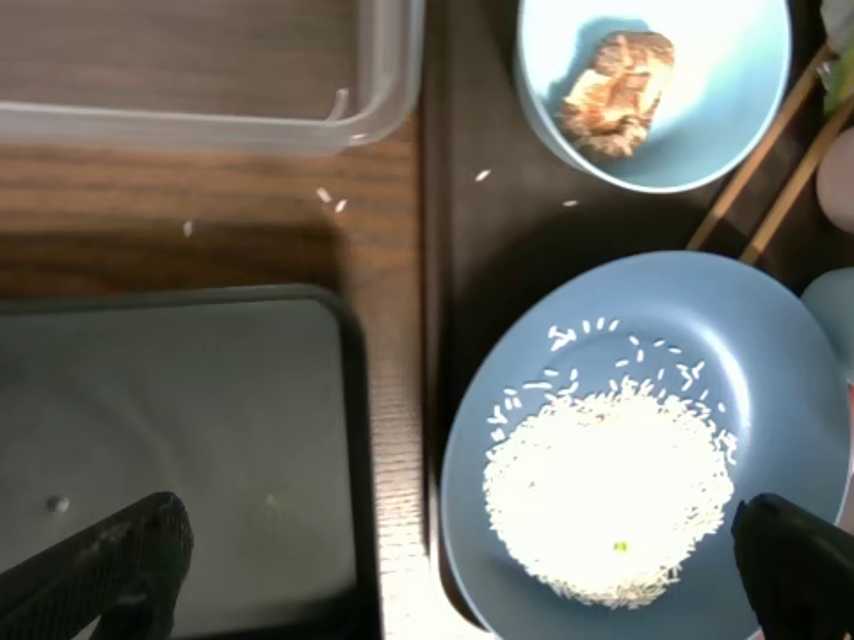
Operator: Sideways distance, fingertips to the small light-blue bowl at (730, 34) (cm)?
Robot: right by 11.9 cm
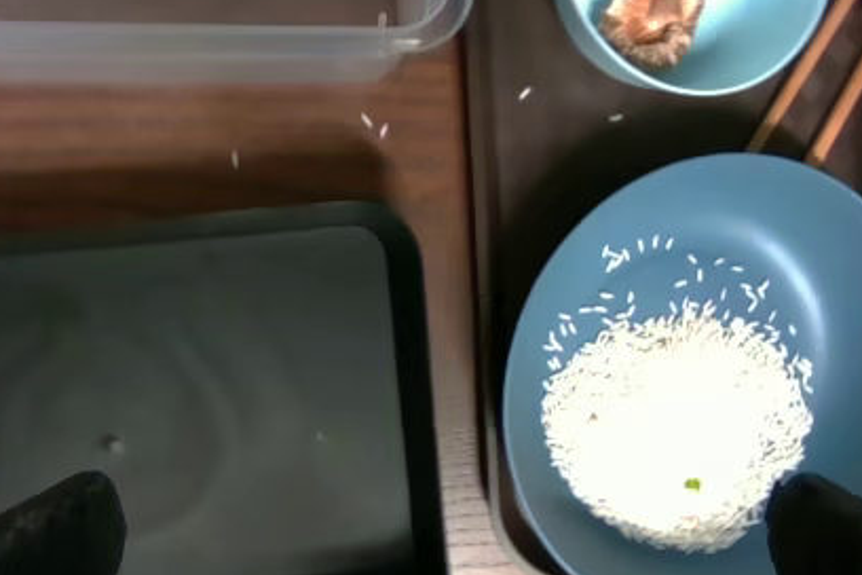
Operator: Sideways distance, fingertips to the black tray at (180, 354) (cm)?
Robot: left by 11.5 cm
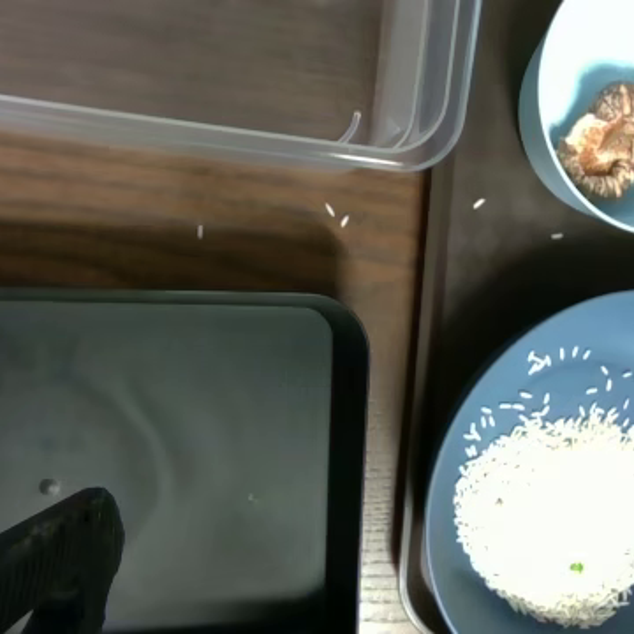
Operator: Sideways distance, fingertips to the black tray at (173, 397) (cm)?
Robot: left by 10.0 cm
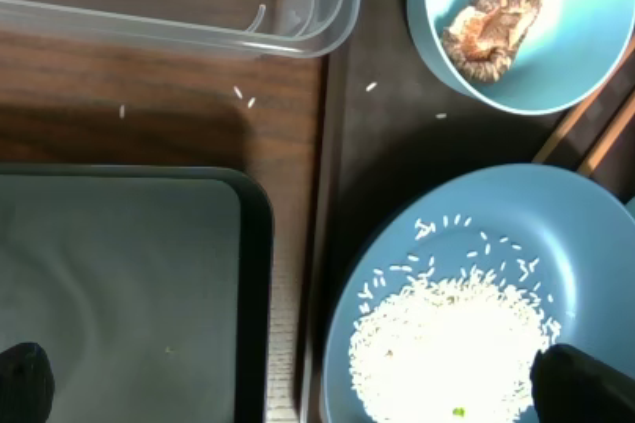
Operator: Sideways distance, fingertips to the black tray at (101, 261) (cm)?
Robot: left by 9.9 cm
